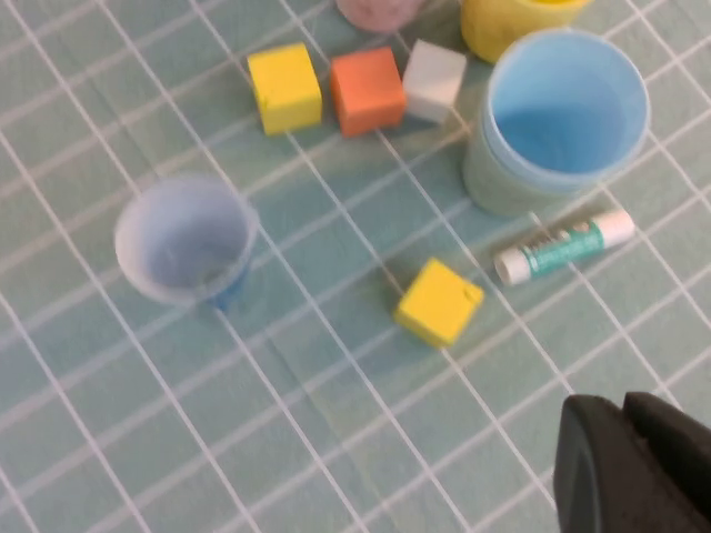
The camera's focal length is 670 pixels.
[request] Ignore everything else; how wide is the white block at (436, 79)?
[reply] 0.033m
[request] Estimate depth: the white block at (436, 79).
[reply] 0.402m
